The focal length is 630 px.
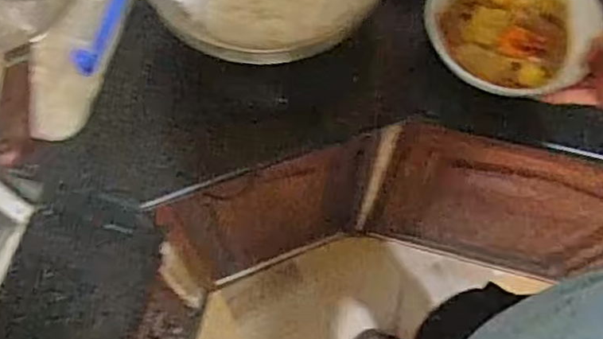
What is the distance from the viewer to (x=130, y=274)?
34.95 inches

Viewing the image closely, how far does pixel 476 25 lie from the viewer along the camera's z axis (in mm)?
781

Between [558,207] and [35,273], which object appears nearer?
[35,273]

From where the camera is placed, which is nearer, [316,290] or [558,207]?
[558,207]

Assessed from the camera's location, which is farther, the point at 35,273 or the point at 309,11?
the point at 35,273

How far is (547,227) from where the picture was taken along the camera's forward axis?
1.100 m

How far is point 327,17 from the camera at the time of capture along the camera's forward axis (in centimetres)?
76.1

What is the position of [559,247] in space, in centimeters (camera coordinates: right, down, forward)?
(45.7, 13.4, 118.2)

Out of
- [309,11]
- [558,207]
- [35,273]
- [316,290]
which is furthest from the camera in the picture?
[316,290]

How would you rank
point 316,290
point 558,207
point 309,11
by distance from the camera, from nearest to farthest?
point 309,11
point 558,207
point 316,290

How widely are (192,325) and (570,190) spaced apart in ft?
2.576

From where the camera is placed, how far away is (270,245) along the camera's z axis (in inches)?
53.39

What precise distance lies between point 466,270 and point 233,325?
499mm

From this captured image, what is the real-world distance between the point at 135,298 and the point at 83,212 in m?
0.144

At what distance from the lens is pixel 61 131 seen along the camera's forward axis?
77.3 centimetres

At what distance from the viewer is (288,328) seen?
53.31 inches

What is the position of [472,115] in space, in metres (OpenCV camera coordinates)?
(0.208, -0.068, 0.786)

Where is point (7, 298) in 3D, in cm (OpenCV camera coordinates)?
(-38.6, 16.7, 83.2)

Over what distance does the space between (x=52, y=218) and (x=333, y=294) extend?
0.673 m

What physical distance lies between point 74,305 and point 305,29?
47.7 cm

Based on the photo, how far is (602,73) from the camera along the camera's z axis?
71.3 centimetres

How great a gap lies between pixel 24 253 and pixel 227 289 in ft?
1.870

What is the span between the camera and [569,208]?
1005mm
